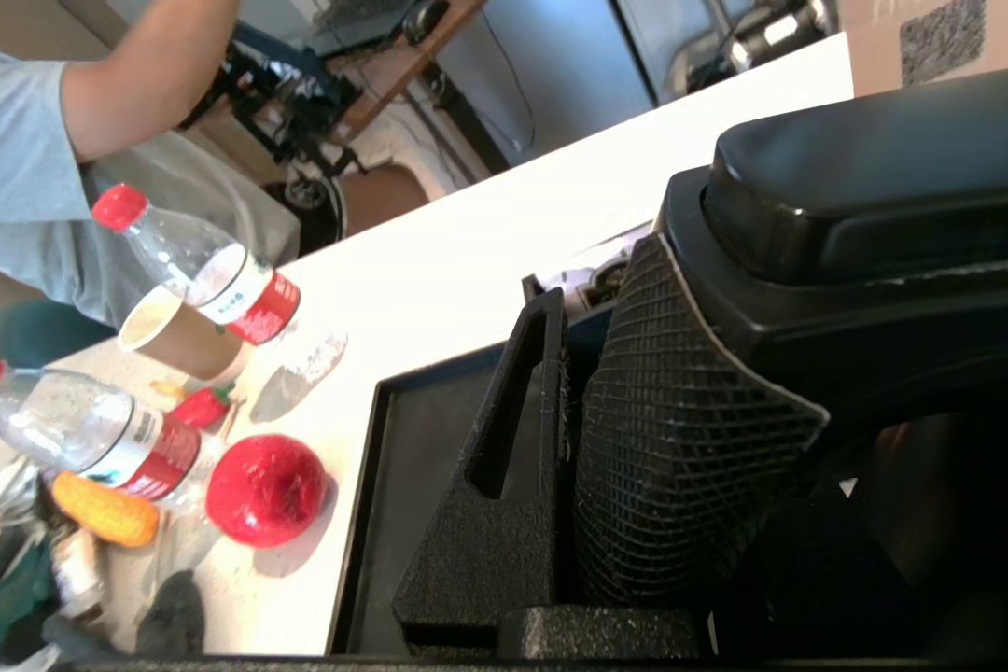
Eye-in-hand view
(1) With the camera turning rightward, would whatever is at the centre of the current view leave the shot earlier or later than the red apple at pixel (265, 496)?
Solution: later
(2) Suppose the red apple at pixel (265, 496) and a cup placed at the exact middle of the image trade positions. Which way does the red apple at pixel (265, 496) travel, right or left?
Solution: right
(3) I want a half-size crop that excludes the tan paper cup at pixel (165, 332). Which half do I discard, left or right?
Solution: left
